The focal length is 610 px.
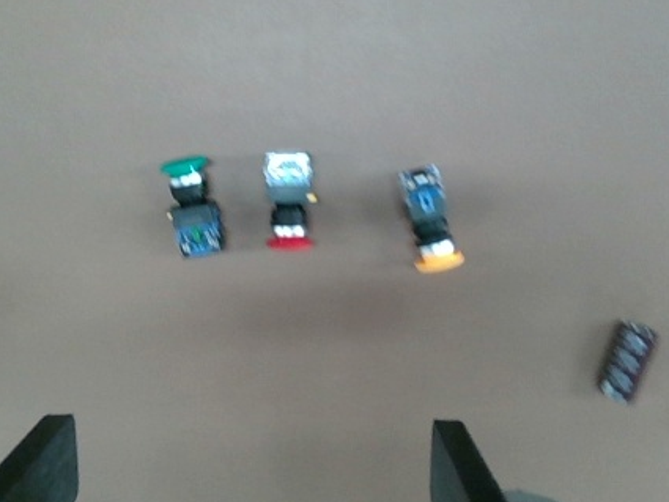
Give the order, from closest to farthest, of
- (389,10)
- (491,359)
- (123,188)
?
(389,10), (123,188), (491,359)

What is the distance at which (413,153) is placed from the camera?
0.500 meters

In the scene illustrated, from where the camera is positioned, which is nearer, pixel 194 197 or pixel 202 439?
pixel 194 197

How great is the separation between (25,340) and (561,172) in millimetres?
485

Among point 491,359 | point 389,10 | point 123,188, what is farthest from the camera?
point 491,359

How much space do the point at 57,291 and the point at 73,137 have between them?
137 mm

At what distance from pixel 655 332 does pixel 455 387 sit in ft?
0.574

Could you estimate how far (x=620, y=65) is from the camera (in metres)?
0.485

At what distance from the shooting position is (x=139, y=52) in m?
0.479

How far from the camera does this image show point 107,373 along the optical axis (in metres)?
0.542

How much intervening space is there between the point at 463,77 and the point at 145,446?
1.400ft

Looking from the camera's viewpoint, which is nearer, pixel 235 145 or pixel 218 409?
pixel 235 145

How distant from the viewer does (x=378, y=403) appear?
55.0 cm

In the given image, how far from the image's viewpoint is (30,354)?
0.537 m

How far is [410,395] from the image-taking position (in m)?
0.549

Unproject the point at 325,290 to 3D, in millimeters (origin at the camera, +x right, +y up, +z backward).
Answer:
(-9, -33, -526)

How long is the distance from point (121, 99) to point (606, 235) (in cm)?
41.7

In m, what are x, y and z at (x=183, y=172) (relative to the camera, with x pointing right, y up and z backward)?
(-0.121, 0.063, -0.478)

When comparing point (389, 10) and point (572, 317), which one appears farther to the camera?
point (572, 317)

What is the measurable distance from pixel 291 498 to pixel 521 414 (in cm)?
22.1

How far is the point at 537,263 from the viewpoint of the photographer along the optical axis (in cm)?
52.2

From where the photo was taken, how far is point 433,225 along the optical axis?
48.8 centimetres

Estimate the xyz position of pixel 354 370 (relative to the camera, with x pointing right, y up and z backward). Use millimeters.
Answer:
(17, -104, -543)
